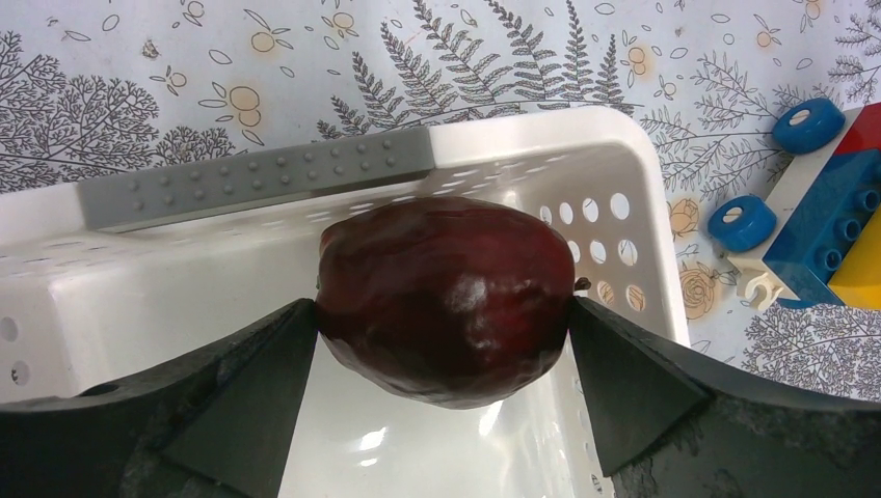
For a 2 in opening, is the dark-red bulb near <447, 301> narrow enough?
No

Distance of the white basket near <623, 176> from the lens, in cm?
13 cm, roughly.

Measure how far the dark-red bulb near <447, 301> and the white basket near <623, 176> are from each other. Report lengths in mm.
The distance is about 65 mm.

